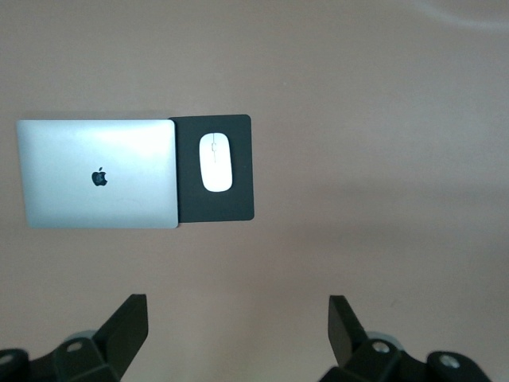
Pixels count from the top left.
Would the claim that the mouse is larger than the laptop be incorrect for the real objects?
yes
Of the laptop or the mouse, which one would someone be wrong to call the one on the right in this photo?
the laptop
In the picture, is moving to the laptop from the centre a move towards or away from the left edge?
towards
